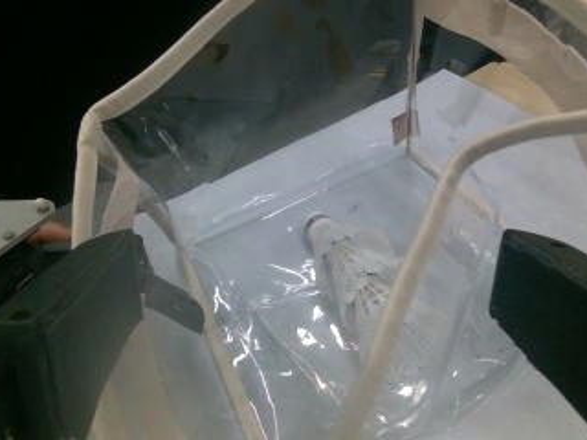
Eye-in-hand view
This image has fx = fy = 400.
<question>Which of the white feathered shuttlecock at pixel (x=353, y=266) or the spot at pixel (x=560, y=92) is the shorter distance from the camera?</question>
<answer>The spot at pixel (x=560, y=92) is closest.</answer>
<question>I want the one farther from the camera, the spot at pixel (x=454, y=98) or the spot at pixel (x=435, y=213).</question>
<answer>The spot at pixel (x=454, y=98) is the more distant one.</answer>
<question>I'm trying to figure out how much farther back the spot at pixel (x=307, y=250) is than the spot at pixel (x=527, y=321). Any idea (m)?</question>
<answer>The spot at pixel (x=307, y=250) sits 0.255 m further back.</answer>
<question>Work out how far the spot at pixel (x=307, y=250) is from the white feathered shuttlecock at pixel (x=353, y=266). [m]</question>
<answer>My estimate is 0.042 m.</answer>
